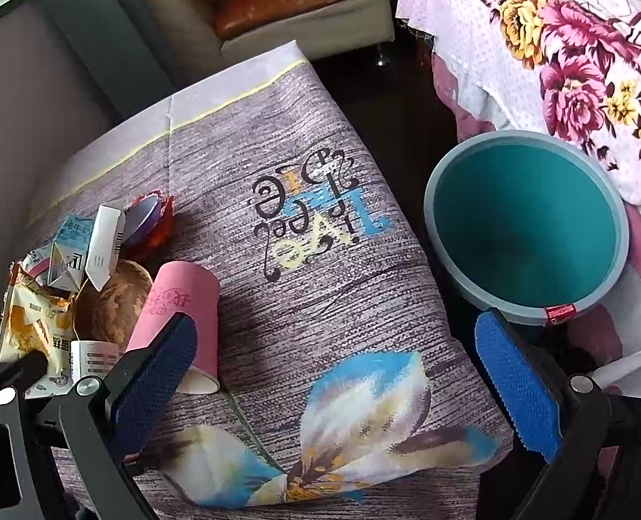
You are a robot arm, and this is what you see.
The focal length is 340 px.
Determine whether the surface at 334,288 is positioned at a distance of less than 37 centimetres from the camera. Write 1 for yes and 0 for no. 1
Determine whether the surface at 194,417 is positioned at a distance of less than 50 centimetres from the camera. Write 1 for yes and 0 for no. 1
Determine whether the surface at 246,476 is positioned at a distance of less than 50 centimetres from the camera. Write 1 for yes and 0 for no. 1
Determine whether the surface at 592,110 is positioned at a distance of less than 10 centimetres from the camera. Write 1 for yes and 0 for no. 0
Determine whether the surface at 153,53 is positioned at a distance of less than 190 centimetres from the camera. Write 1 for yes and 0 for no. 1
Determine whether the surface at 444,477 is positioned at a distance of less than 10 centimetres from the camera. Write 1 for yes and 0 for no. 0
